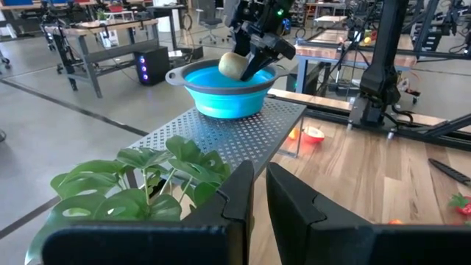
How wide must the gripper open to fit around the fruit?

56 mm

